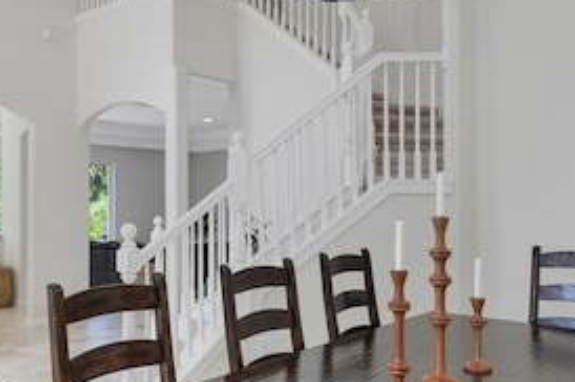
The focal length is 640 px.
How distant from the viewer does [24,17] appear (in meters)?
6.44

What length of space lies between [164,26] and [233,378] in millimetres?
4710

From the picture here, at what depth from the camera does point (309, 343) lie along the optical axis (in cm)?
417

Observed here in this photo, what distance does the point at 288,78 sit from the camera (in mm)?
6066

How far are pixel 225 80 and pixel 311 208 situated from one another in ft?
9.05

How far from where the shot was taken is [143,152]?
12840mm

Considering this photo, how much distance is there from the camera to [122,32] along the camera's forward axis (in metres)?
6.45

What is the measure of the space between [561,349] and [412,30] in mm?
4552

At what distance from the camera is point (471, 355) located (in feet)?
7.39

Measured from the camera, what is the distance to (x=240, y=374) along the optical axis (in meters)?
1.97

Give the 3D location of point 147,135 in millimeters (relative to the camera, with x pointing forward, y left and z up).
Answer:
(11574, 2609, 1019)

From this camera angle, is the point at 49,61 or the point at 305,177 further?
the point at 49,61

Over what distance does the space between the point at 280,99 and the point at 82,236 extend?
111 inches

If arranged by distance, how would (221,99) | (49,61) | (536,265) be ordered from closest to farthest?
(536,265)
(49,61)
(221,99)

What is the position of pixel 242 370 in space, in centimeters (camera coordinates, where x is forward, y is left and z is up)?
(204, 15, -58)

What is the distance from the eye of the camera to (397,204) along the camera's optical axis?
4.15 meters

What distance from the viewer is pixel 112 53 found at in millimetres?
6568

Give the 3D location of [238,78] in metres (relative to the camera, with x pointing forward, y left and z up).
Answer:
(6.46, 0.52, 1.14)

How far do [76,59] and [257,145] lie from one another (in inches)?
90.9

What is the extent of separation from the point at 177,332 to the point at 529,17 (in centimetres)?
277

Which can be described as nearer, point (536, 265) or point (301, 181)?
point (536, 265)

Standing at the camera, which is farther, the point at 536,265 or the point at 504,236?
the point at 504,236

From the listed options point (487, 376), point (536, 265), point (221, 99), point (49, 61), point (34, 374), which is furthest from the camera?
point (221, 99)
